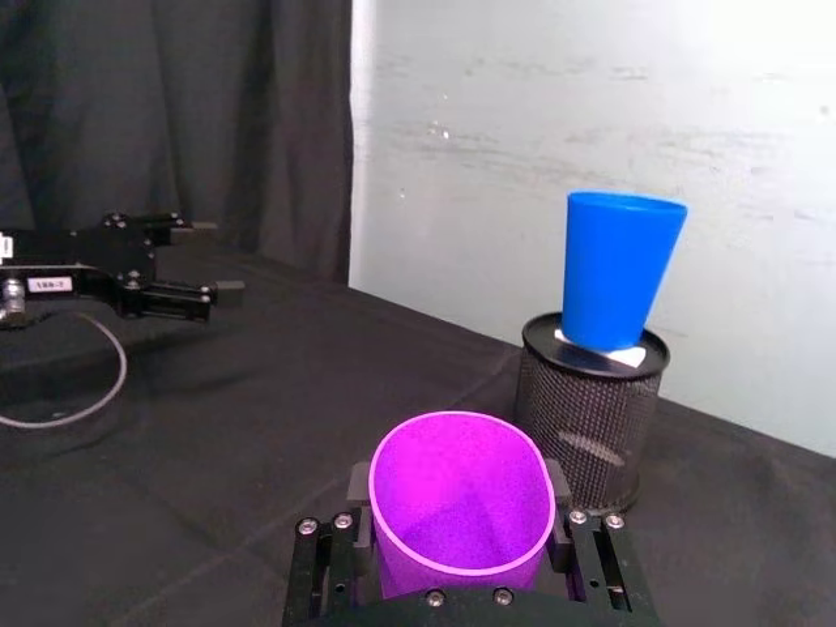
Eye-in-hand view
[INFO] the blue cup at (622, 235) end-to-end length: 9.2 cm
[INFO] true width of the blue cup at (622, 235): 5.0 cm
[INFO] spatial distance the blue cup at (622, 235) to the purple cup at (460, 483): 15.8 cm
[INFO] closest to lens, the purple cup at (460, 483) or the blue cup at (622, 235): The purple cup
